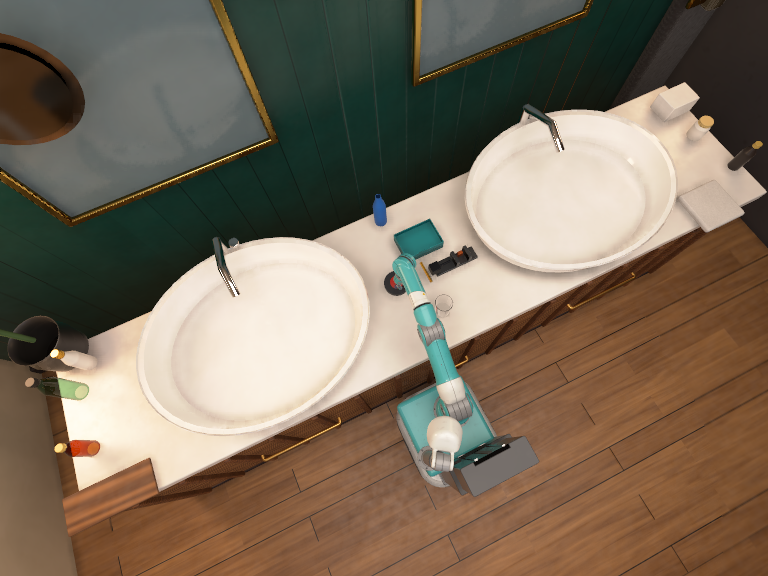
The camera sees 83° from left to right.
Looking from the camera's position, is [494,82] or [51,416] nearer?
[494,82]

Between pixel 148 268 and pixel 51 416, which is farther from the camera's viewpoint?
pixel 51 416

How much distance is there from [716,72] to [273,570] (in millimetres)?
3764

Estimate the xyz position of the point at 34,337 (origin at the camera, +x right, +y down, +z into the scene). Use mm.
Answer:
(-1345, 190, 1668)

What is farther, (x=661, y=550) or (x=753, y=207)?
(x=753, y=207)

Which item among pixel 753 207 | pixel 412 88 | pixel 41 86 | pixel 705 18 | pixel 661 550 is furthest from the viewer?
pixel 753 207

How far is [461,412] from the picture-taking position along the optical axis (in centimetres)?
153.6

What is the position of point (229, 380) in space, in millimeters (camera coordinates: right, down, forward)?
(-622, 372, 1744)

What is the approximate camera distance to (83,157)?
5.036 ft

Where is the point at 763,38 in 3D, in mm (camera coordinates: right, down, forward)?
(1999, -1314, 2283)

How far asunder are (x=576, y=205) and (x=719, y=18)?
1.609 meters

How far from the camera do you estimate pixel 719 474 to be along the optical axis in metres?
2.308

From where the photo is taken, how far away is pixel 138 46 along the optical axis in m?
1.301

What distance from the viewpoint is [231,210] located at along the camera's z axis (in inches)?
87.09

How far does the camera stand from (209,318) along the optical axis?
1.843 meters

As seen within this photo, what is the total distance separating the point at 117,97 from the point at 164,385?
1045 millimetres

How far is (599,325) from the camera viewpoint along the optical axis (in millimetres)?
2624

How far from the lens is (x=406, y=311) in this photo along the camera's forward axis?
182.5 centimetres

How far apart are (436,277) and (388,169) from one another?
3.039ft

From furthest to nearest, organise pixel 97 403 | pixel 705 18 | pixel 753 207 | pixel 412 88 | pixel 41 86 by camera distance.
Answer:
pixel 753 207
pixel 705 18
pixel 412 88
pixel 97 403
pixel 41 86

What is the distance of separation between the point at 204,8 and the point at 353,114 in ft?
2.689

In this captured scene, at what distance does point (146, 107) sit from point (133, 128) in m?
0.100

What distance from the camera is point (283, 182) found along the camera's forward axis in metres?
2.203
